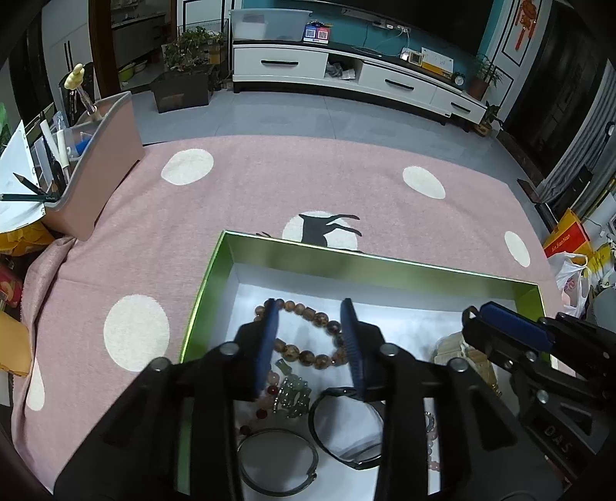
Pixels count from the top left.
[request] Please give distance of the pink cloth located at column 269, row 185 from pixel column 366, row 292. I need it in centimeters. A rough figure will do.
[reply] 16cm
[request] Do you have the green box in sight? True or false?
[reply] true
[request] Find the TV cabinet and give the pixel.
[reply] column 347, row 72
